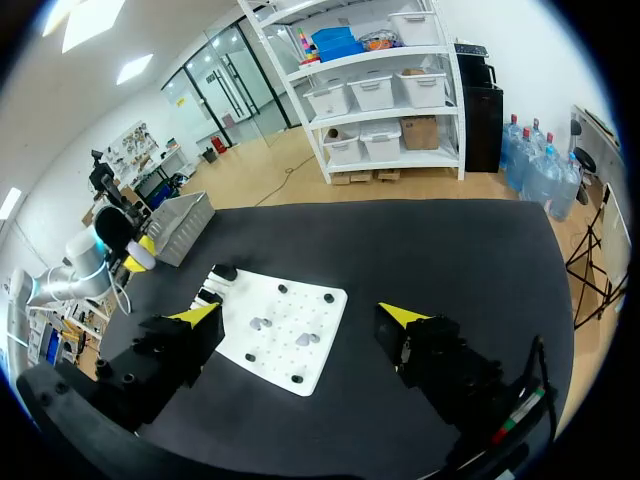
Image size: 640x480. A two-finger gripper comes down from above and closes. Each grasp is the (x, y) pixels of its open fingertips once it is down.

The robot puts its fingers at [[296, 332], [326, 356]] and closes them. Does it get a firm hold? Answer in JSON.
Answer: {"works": true}

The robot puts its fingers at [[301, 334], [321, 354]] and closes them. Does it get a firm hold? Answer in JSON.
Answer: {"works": true}

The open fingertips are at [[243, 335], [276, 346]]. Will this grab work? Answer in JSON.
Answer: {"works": false, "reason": "slips"}

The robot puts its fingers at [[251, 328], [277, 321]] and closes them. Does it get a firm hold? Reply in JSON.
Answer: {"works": true}

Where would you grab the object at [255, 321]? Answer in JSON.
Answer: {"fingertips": [[248, 323], [280, 333]]}

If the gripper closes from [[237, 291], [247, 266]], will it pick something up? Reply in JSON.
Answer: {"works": false, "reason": "slips"}

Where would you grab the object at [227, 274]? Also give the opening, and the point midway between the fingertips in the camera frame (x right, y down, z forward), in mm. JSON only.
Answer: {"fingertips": [[221, 287], [234, 263]], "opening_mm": 56, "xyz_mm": [-155, 83, 390]}

